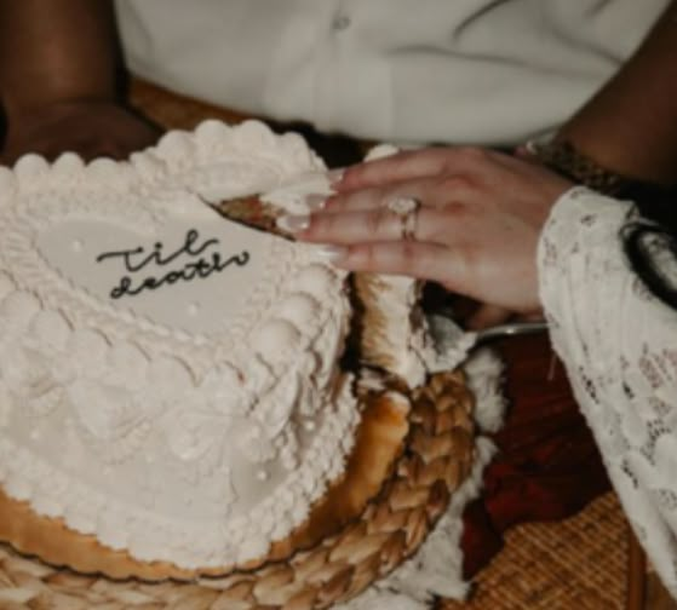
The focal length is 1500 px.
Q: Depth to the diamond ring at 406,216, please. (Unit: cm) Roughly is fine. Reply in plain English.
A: The distance between the camera and the diamond ring at 406,216 comes out to 86 centimetres.
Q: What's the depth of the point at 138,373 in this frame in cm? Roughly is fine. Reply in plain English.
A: From the viewpoint of this photo, the point at 138,373 is 77 centimetres away.
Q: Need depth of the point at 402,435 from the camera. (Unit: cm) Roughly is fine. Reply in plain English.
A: Seen from the camera, the point at 402,435 lies at a depth of 88 centimetres.
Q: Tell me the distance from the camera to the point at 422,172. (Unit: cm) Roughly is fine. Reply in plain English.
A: The depth at the point at 422,172 is 88 centimetres.
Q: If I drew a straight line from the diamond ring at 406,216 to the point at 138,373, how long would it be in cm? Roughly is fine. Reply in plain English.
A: Straight-line distance, the diamond ring at 406,216 to the point at 138,373: 19 centimetres.
